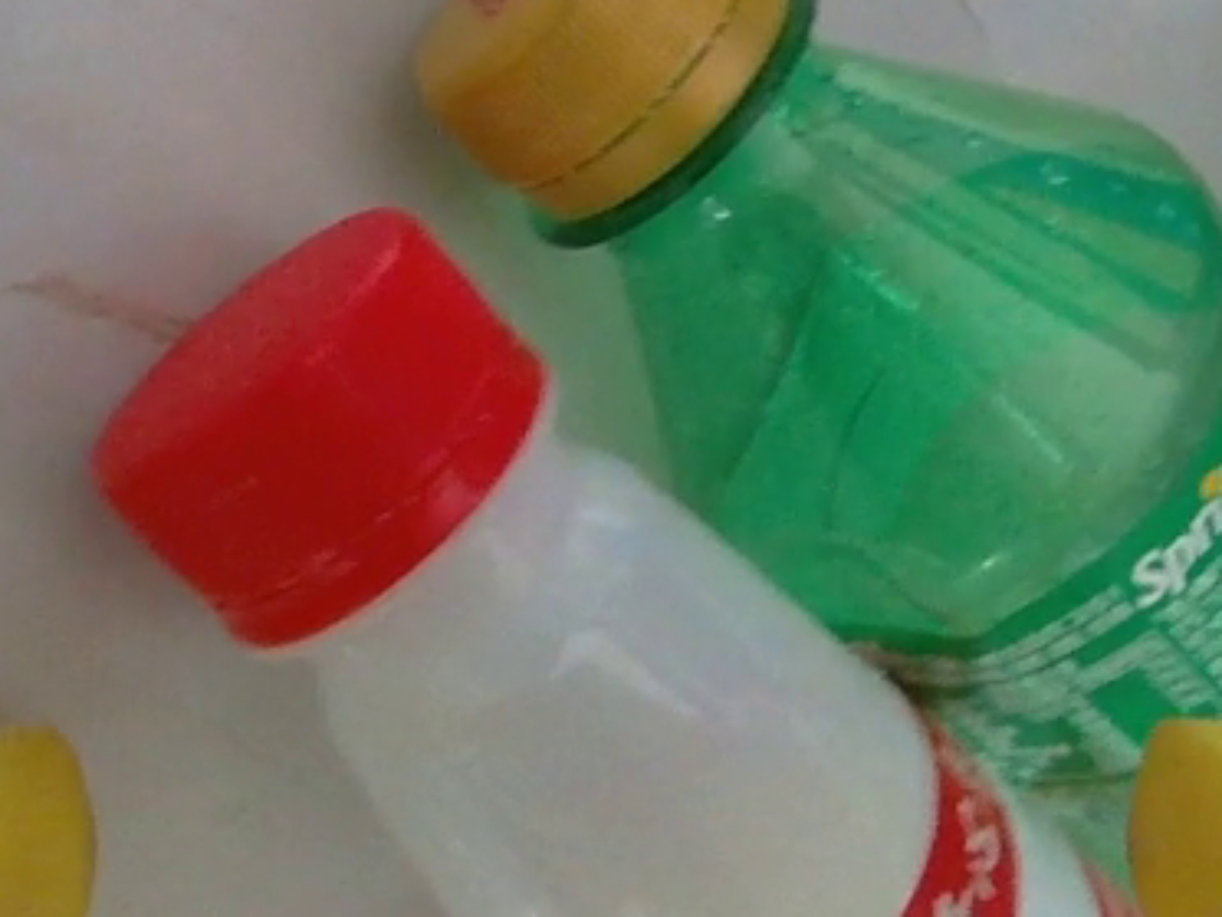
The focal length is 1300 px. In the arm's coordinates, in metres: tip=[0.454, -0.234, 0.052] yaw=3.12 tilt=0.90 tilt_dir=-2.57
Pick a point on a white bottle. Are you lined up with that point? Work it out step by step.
White bottle: at (652, 806)
Going straight down, the gripper lands at: (608, 791)
Offset right in the picture ≈ 0.000 m
Offset up in the picture ≈ 0.000 m
Picture right, in the arm's axes = (cos(yaw), sin(yaw)) = (cos(3.12), sin(3.12)) = (-1.000, 0.022)
Picture up, in the arm's axes = (-sin(yaw), cos(yaw)) = (-0.022, -1.000)
Move = offset right × picture right + offset up × picture up = 0.000 × (-1.000, 0.022) + 0.000 × (-0.022, -1.000) = (0.000, 0.000) m
New position = tip + move = (0.454, -0.234) + (0.000, 0.000) = (0.454, -0.234) m
Distance to move = √(0.000² + 0.000²) = 0.000 m
Lined up (within 0.02 m)? 0.000 < 0.02, so yes
